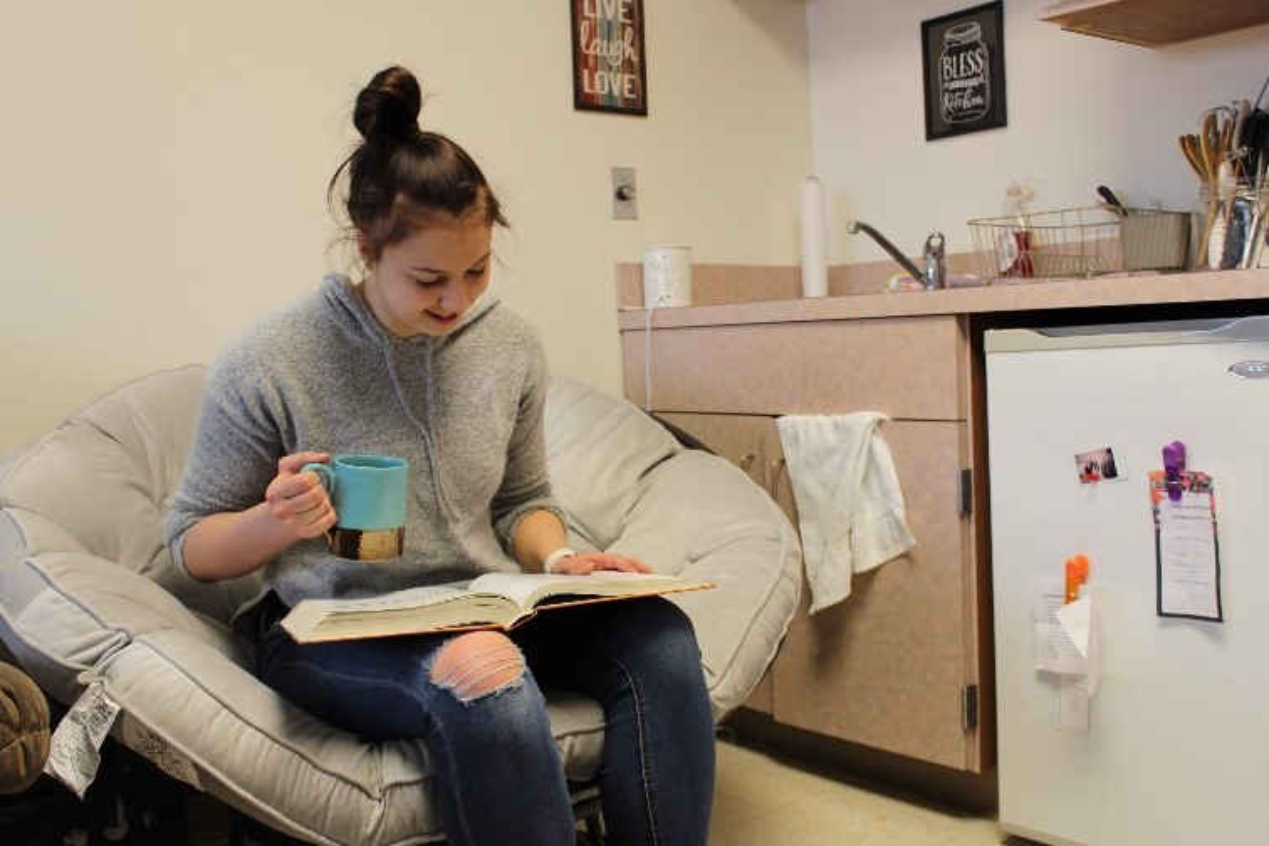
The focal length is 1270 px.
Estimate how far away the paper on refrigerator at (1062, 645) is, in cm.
185.4
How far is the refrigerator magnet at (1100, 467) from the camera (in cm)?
182.1
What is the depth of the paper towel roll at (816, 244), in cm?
281.6
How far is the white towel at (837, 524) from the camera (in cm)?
215.8
